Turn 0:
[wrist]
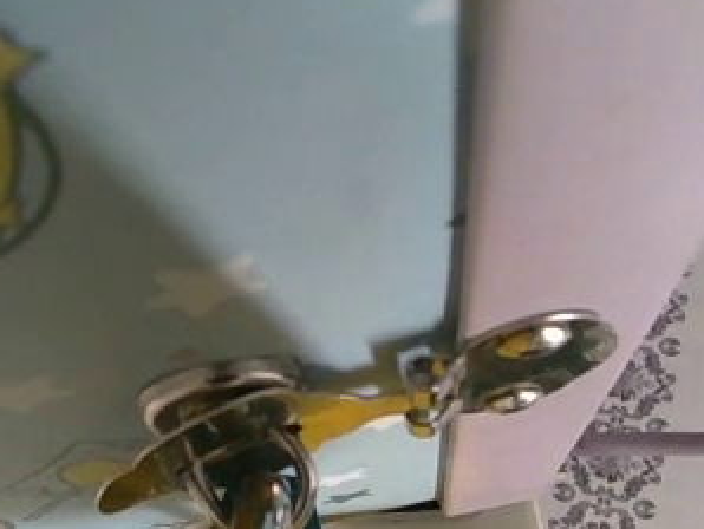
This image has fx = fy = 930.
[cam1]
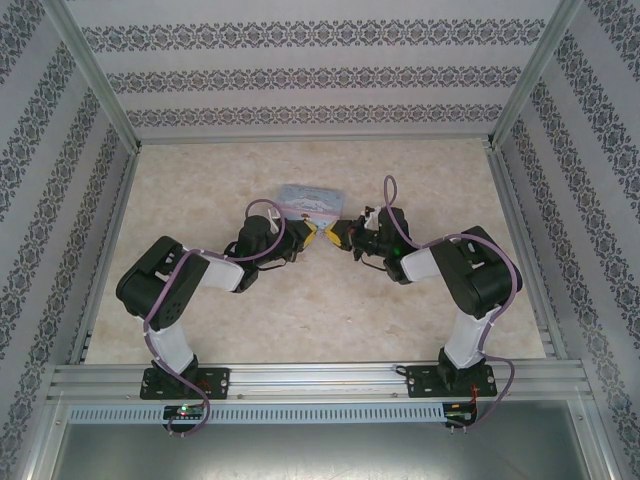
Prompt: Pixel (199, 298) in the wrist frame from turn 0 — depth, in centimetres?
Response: roughly 6.0 cm

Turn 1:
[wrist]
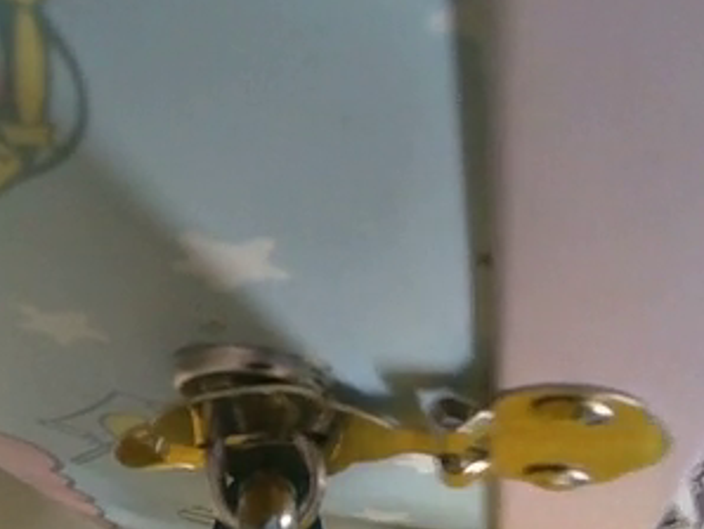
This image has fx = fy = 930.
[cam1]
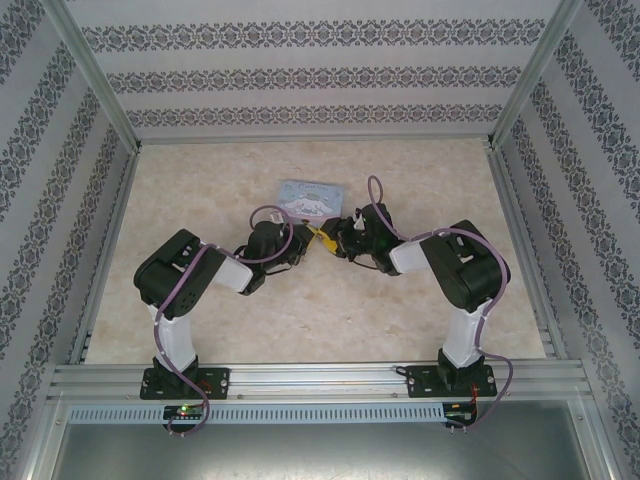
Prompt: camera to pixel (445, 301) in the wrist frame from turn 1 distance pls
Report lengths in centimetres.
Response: roughly 6.3 cm

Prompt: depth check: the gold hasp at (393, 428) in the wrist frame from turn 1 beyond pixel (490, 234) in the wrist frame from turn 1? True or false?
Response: true

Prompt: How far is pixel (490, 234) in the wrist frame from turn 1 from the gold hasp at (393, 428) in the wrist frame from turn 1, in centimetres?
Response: roughly 2.8 cm

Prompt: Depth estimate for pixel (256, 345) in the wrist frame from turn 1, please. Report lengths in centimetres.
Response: roughly 7.0 cm

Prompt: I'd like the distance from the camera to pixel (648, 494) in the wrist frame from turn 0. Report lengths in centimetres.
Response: roughly 68.2 cm

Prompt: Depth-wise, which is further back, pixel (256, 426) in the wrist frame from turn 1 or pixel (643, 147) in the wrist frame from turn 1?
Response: pixel (256, 426) in the wrist frame from turn 1

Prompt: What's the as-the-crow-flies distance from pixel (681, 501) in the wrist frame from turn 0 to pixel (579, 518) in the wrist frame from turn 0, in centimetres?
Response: roughly 7.1 cm

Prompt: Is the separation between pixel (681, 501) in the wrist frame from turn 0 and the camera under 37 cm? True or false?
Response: false

